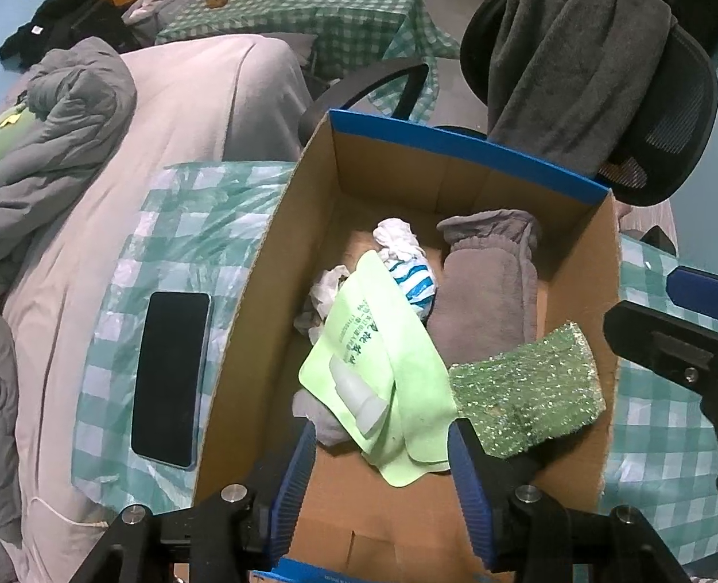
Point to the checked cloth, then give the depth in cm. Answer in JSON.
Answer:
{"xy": [112, 350], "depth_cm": 29.1}

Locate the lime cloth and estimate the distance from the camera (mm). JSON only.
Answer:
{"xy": [381, 361], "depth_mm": 222}

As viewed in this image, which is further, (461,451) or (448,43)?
(448,43)

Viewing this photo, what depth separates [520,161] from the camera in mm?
225

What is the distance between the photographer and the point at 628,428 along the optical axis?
0.25 metres

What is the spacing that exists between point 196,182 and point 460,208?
28.3cm

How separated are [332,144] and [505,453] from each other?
259 millimetres

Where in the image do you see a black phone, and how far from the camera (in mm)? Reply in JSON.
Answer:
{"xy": [170, 380], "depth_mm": 279}

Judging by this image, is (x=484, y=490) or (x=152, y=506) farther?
(x=152, y=506)

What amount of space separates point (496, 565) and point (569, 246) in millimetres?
285

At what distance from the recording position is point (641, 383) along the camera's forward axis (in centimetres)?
26.7

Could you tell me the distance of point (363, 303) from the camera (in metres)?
0.24

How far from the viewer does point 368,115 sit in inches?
9.23

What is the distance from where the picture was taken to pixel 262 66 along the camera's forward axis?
0.83m

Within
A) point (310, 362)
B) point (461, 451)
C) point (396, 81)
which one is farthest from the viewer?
point (396, 81)

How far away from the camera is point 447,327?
24.8 centimetres

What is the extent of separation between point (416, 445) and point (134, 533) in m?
0.21

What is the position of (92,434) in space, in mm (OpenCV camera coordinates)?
(-271, 131, 257)

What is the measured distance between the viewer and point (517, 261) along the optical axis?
10.03 inches

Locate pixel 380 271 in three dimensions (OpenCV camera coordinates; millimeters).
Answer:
(15, -14, 248)

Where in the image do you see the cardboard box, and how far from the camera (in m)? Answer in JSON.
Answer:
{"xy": [290, 247], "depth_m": 0.241}
